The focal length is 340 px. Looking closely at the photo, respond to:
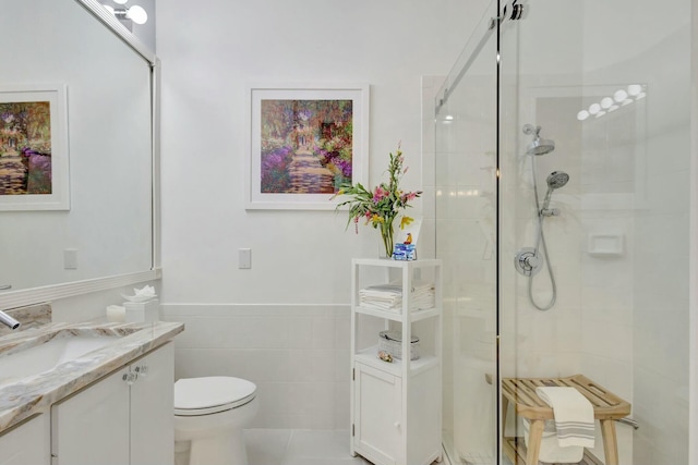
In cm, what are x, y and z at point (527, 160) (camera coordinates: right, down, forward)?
(60, -24, 115)

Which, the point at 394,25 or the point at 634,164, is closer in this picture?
the point at 634,164

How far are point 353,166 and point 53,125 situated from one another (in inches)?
52.9

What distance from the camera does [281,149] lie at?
1.97 metres

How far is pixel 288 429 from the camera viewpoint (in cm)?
197

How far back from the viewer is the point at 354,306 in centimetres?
175

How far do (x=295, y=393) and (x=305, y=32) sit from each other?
6.89 feet

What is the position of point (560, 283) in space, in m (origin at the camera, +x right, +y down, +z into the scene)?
(0.64, 0.16, 1.04)

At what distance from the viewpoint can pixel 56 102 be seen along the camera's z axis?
1.35 meters

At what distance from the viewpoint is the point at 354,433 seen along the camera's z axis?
5.60ft

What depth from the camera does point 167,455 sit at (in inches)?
49.7

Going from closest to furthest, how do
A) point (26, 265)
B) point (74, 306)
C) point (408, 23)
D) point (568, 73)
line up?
point (568, 73)
point (26, 265)
point (74, 306)
point (408, 23)

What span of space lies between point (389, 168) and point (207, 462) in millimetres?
1652

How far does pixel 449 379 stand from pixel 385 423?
374mm

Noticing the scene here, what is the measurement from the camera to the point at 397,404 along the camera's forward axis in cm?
153

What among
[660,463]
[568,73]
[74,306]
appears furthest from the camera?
[74,306]

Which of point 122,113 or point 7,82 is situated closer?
point 7,82

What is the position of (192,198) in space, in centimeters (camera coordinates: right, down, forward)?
(-92, -20, 201)

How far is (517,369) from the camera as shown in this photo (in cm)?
118

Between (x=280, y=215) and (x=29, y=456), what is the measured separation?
1404 millimetres

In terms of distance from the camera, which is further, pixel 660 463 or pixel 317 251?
pixel 317 251

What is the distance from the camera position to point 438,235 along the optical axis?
1.93 metres

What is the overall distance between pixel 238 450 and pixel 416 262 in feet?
3.81
